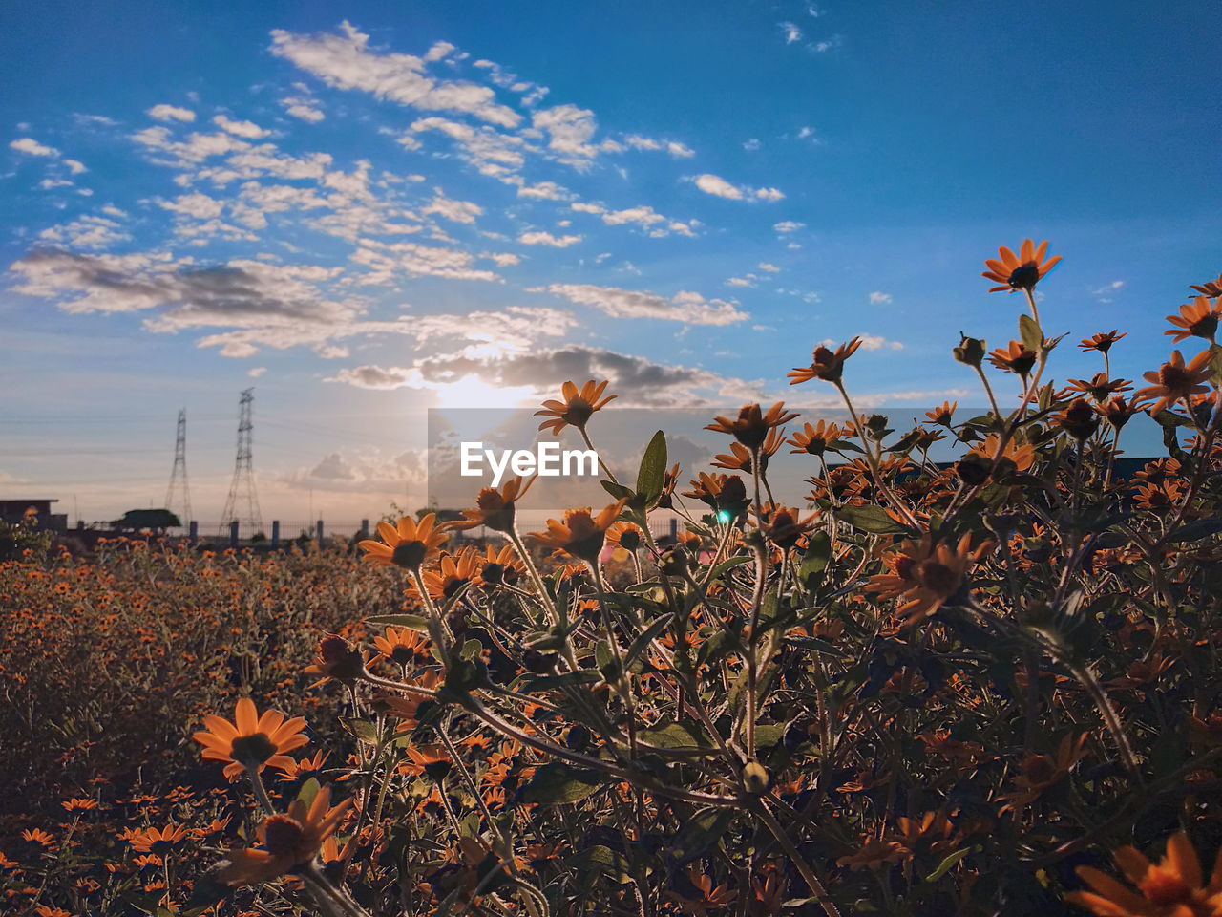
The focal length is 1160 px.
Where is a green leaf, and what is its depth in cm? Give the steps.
Position in the image: (559, 784)
Edges: (522, 790), (601, 779)
Size in the image = √((601 - 522)² + (790 - 779)²) = 80 px
True size ≈ 4.0 cm
Distance = focal length · true size / size in the image = 1160 · 4.0 / 80 = 58.0 cm
